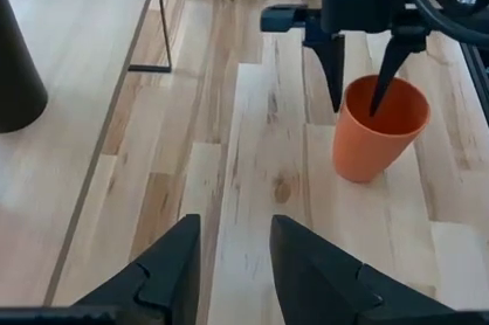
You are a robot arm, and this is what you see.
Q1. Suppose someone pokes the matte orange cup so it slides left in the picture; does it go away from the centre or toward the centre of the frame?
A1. toward the centre

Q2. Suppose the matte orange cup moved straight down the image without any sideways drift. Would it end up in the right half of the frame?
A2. yes

